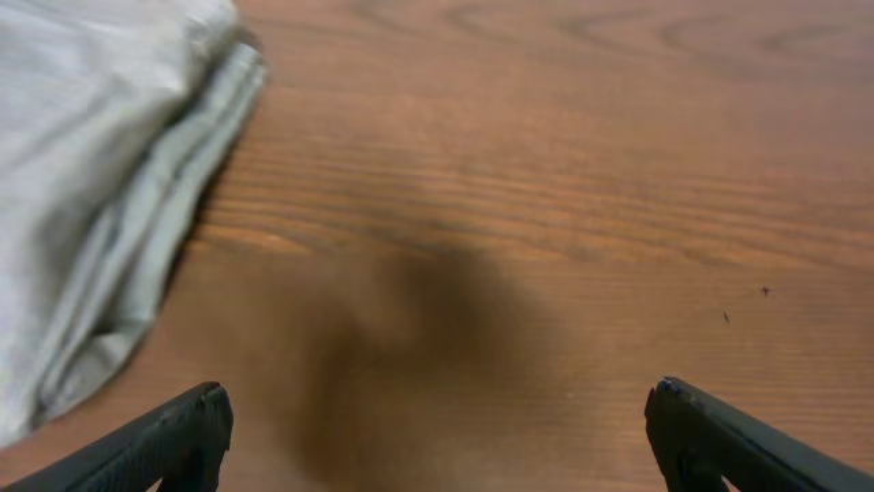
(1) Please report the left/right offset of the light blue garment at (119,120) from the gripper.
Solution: Left 167mm.
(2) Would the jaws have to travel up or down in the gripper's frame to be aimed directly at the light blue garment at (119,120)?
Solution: Up.
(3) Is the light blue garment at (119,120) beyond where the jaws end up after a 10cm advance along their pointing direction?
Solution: Yes.
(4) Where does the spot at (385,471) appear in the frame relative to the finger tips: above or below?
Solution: Below.
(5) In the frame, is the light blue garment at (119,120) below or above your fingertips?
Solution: Above.
